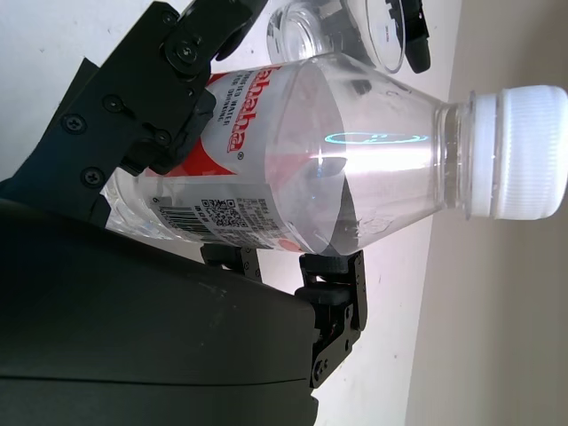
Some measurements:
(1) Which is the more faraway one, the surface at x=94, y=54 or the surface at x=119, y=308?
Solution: The surface at x=94, y=54
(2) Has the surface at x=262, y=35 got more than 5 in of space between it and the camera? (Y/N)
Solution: Y
